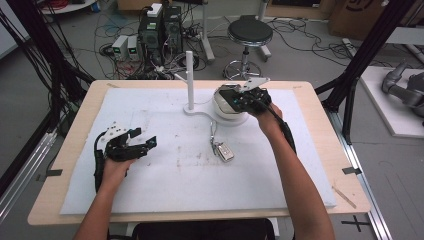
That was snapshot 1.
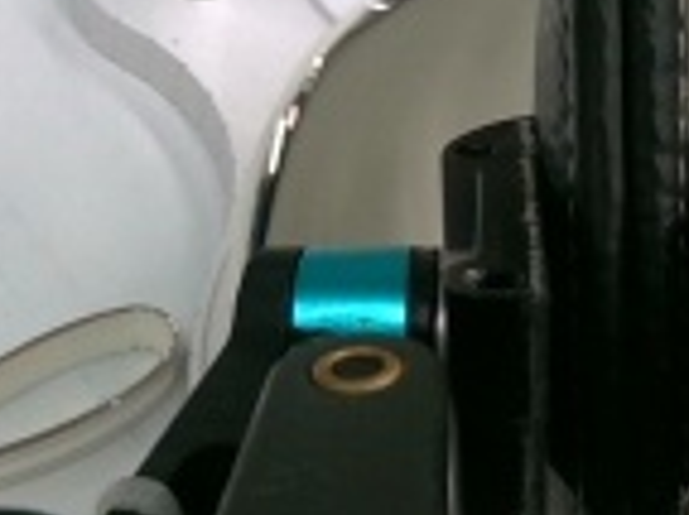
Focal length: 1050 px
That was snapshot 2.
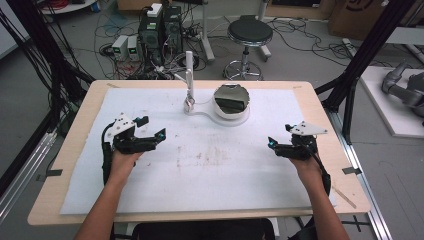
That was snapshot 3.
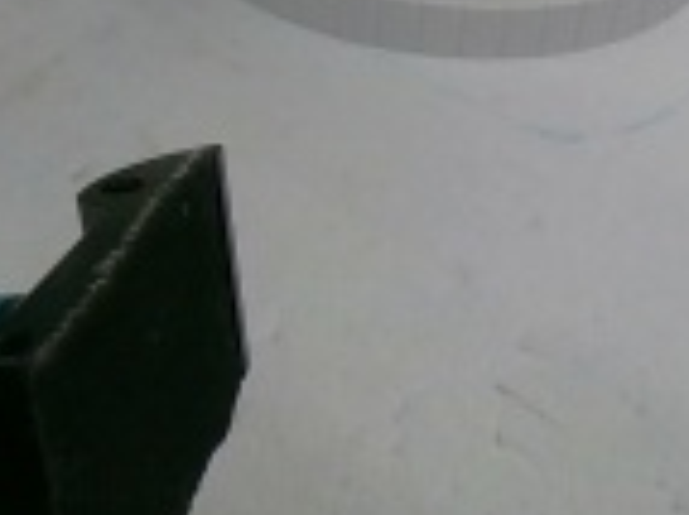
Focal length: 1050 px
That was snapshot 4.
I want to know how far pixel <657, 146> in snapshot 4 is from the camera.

23.5cm or so.

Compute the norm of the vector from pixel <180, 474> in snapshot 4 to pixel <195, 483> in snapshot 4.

Roughly 0.4cm.

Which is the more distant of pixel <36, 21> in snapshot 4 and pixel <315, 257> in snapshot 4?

Pixel <36, 21> in snapshot 4 is further away.

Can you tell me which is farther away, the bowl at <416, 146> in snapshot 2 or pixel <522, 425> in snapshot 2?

The bowl at <416, 146> in snapshot 2 is further.

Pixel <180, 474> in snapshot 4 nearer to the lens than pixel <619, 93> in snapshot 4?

Yep

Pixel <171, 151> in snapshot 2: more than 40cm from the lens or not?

Nope

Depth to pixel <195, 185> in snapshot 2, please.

I'd estimate 26.1cm.

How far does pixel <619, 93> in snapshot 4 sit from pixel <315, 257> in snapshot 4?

Approximately 8.9cm.

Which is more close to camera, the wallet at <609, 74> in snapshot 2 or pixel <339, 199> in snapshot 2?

the wallet at <609, 74> in snapshot 2

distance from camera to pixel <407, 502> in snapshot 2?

Roughly 6.3cm.

